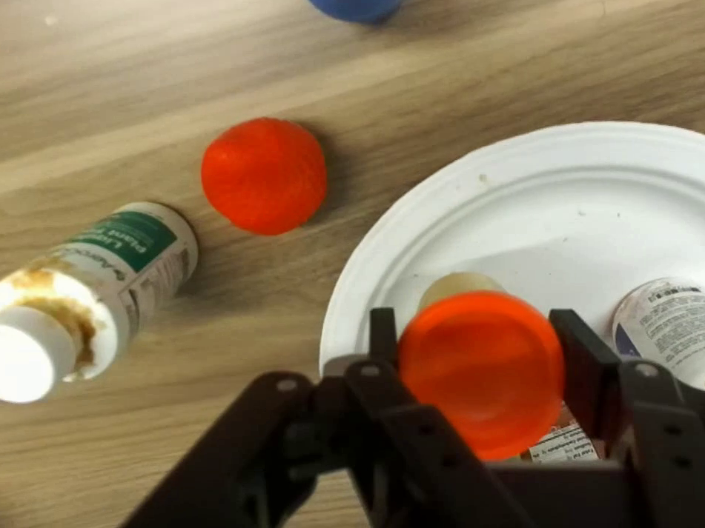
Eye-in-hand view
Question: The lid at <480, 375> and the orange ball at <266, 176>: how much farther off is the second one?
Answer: 27 millimeters

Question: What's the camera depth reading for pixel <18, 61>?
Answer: 220 millimeters

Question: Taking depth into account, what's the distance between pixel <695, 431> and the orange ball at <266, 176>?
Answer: 140 millimeters

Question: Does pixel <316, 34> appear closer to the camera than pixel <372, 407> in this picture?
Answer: No

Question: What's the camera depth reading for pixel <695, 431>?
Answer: 93 millimeters

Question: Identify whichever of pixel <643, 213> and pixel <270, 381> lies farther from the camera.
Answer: Pixel <643, 213>

